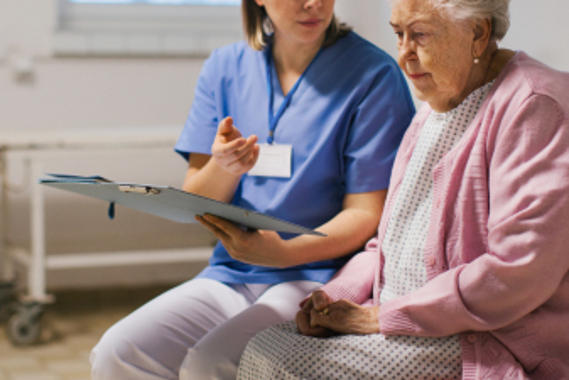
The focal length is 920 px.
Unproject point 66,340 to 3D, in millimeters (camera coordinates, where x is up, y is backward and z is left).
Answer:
(-576, -3550, 836)

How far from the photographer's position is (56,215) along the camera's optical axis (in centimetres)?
402

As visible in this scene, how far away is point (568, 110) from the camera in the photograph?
1.34 meters

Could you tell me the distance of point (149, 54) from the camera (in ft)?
13.4

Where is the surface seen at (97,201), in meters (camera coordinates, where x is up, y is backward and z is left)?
(-0.05, -4.09, 0.83)

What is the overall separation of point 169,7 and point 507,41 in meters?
1.69

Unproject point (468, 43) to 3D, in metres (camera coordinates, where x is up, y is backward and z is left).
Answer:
(0.23, -1.46, -0.29)

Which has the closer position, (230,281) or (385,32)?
(230,281)

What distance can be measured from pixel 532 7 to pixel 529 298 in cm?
212

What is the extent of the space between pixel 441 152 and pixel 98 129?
8.42 ft

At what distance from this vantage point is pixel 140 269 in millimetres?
4169

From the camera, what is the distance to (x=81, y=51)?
12.9 feet

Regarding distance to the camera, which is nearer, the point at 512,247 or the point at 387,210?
the point at 512,247

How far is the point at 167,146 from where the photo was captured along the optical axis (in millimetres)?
3580

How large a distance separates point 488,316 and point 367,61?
0.67 m

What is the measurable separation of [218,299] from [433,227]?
532 millimetres

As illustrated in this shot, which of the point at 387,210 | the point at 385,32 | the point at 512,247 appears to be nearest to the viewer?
the point at 512,247

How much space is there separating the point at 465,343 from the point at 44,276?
8.61 ft

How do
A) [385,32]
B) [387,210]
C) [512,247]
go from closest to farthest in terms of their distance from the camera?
[512,247] < [387,210] < [385,32]

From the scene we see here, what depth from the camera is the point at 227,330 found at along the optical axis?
5.37ft

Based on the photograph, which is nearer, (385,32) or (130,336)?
(130,336)

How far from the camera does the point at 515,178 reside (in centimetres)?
133

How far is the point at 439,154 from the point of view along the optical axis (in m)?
1.54
